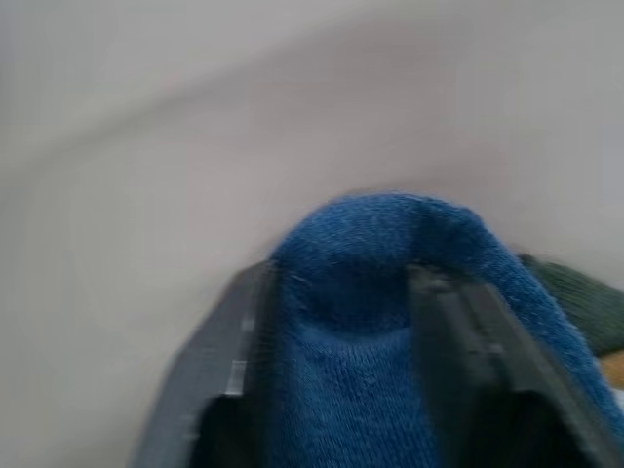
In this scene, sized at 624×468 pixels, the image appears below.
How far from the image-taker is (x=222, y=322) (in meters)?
0.071

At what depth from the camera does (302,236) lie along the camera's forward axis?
3.97 inches

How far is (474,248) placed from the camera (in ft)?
0.300

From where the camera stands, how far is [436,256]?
95 millimetres

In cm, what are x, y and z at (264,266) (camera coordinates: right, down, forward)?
(-0.9, 0.7, 8.6)

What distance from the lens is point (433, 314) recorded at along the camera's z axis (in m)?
0.075

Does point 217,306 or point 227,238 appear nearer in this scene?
point 217,306

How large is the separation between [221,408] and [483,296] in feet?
0.166

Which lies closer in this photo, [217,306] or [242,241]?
[217,306]

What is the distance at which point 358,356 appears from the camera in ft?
0.302

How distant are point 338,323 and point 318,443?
2.8 cm

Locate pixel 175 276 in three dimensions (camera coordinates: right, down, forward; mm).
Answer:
(-38, 12, 113)

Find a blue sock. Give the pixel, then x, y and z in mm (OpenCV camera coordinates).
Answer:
(376, 302), at (17, 17, 96)

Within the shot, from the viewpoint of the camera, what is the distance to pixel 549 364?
2.39 inches

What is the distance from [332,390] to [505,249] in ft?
0.174

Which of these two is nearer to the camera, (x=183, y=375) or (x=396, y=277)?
(x=183, y=375)

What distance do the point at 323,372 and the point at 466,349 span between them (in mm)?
39

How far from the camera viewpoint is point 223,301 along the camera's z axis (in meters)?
0.076
